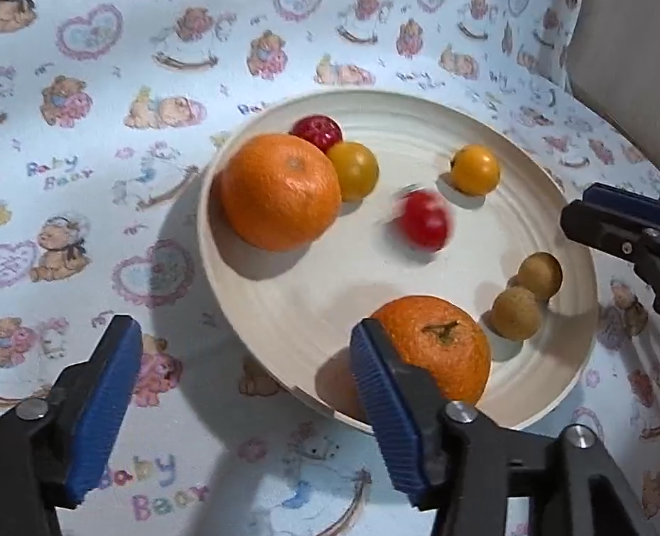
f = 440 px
1. When you look at this picture and think about how far things are from the camera, which would you say is nearer, the surface at (153, 64) or the surface at (516, 320)?
the surface at (516, 320)
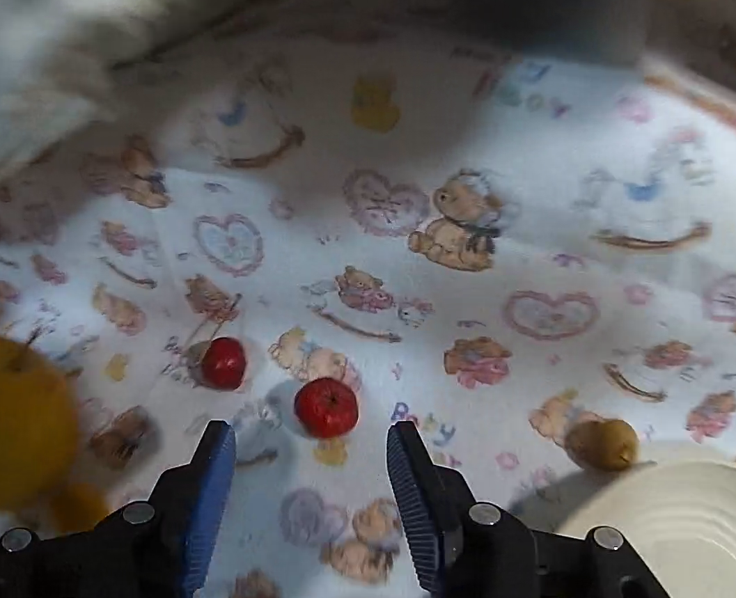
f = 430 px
2. When you look at this picture and think about how far things are from the camera, which would you say is nearer, the surface at (306, 83) or the surface at (152, 294)?
the surface at (306, 83)
